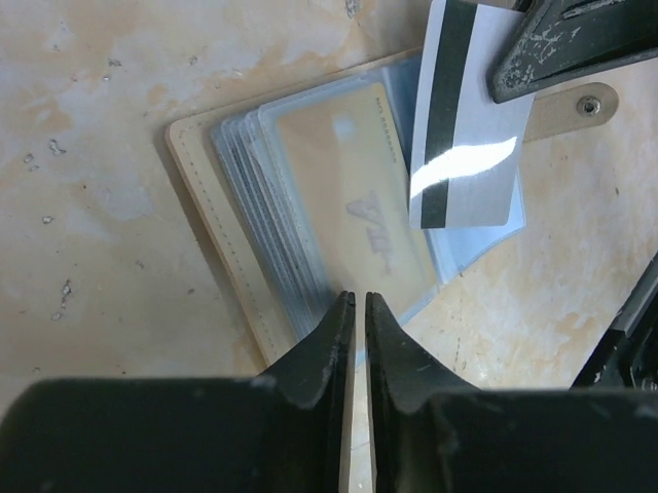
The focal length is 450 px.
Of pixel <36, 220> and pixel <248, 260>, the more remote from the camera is pixel <248, 260>.
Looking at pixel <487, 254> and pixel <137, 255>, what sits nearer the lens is pixel <137, 255>.
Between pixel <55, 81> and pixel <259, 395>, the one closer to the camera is pixel <259, 395>.
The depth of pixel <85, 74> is 12.3 centimeters.
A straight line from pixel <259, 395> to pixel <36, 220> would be 11.1 centimeters long.
